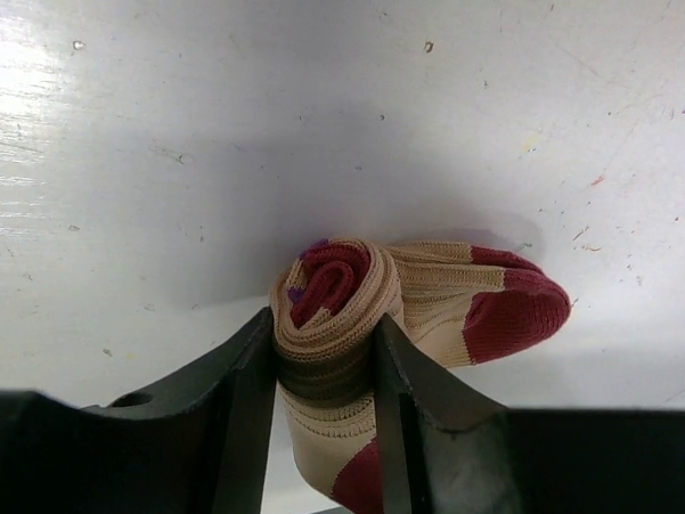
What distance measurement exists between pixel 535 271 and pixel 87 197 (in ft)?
0.487

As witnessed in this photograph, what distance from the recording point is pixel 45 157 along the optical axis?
111 millimetres

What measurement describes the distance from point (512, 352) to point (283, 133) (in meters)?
0.130

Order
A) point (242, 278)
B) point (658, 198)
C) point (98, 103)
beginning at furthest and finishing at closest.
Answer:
point (658, 198) → point (242, 278) → point (98, 103)

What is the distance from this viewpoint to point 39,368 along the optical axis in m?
0.149

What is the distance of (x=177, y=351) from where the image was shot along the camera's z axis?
0.540ft

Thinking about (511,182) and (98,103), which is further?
(511,182)

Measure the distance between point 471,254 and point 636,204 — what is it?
0.327ft

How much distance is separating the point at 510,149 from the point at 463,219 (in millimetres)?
30

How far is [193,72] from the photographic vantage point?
0.111m

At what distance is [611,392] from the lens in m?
0.334

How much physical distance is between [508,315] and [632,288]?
0.124m

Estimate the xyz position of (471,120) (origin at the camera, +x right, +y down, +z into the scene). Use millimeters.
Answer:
(42, -45, 146)

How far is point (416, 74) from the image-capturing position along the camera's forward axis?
131mm

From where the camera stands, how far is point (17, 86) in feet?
0.330

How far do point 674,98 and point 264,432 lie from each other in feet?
0.627

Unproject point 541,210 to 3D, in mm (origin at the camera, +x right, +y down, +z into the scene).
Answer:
(83, -19, 184)

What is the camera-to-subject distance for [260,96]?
0.393ft

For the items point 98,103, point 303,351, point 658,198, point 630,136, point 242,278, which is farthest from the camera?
point 658,198

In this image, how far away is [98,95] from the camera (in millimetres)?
107

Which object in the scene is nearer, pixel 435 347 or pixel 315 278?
pixel 315 278

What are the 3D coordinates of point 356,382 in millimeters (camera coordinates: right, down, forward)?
(4, 38, 134)

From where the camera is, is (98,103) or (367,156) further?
(367,156)
